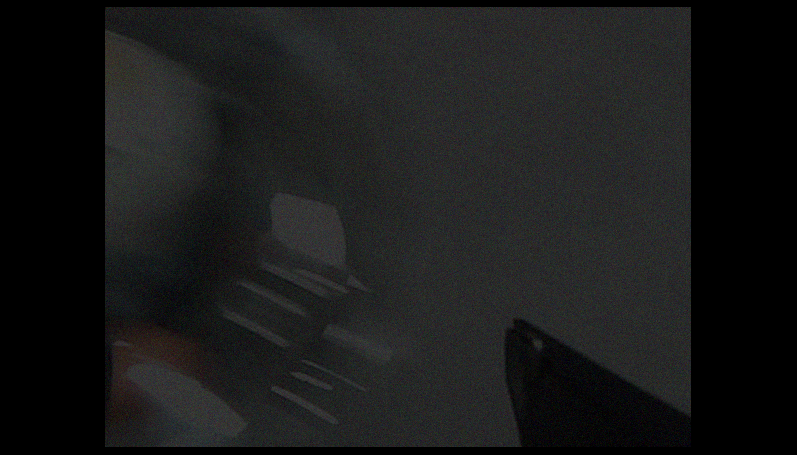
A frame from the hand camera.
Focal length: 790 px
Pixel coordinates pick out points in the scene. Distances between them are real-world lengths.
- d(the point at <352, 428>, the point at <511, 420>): 0.087 m
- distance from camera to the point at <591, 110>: 0.526 m
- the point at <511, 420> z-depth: 0.439 m
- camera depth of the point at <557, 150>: 0.509 m
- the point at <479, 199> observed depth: 0.483 m
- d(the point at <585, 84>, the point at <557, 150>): 0.057 m
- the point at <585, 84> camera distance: 0.533 m
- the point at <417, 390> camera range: 0.431 m
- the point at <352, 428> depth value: 0.415 m
